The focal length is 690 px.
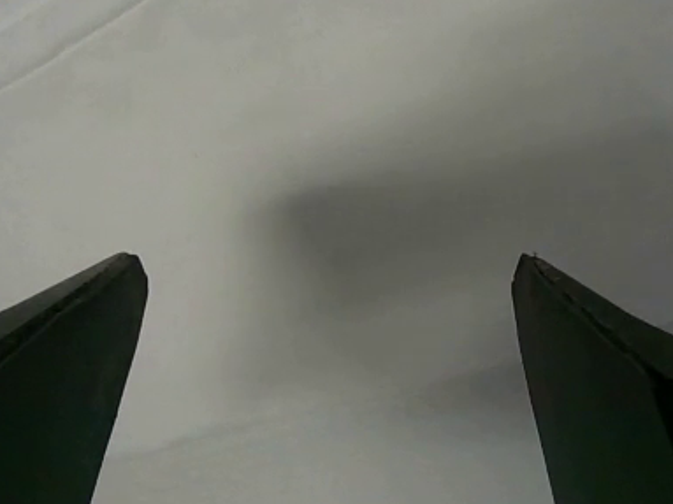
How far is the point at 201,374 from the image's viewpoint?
0.229m

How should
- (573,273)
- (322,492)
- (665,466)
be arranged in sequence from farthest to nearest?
(322,492) > (573,273) > (665,466)

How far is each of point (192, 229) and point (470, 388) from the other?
0.095 metres

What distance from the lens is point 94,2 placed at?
0.187 m

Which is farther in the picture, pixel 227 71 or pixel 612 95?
pixel 227 71

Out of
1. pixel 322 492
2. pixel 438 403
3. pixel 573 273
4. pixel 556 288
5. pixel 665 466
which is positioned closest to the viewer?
pixel 665 466

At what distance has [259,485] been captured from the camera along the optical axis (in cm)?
24.1

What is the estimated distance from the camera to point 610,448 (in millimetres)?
97

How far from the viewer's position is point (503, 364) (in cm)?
19.9

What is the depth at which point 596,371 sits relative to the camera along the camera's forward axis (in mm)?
102

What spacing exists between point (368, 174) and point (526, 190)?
0.042 m

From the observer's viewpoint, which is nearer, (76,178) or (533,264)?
(533,264)

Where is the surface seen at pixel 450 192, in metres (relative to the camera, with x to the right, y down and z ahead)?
(0.031, -0.016, 0.183)

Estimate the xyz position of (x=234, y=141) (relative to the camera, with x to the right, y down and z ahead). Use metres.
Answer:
(-0.029, -0.031, 0.193)

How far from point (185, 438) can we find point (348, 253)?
9.4 cm

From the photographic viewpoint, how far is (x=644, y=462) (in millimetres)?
86

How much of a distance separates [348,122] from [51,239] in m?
0.108

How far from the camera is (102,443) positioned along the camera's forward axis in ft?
0.433

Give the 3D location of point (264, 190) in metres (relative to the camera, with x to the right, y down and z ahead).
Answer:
(-0.020, -0.018, 0.197)

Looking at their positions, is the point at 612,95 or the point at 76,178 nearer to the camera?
the point at 612,95

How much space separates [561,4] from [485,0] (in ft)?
0.058

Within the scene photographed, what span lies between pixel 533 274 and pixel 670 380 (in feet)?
0.184

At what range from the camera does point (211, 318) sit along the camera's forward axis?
0.219m
